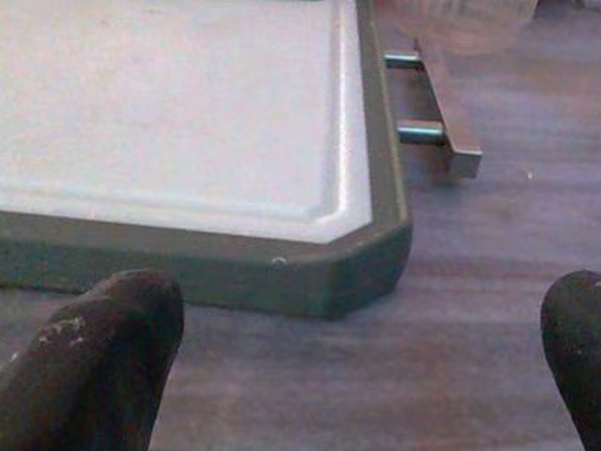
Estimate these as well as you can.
- depth of the spot at pixel (300, 14) relative to the spot at pixel (321, 289), how much more
Measure in inches. Return JSON.
- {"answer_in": 7.2}
- Taking depth into account, what's the distance between the spot at pixel (321, 289) and the spot at pixel (219, 401)? Measure in inches. Return JSON.
- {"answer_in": 1.5}
- Assess if the spot at pixel (132, 363) is at a larger distance from the camera than the spot at pixel (219, 401). Return JSON.
- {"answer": false}
- The spot at pixel (289, 113) is further than the spot at pixel (80, 374) by how much? Measure in inches. Return JSON.
- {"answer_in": 5.8}
- Distance between the spot at pixel (289, 113) and the spot at pixel (80, 374) please
Measure in inches. Return JSON.
- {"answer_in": 6.3}
- How far off is the spot at pixel (460, 16) from whoever took this picture? Measure in inches. Return JSON.
- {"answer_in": 14.2}
- Give the 3D distance separating the spot at pixel (132, 363) and the spot at pixel (300, 14). Measure in inches. Return JSON.
- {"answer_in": 11.2}
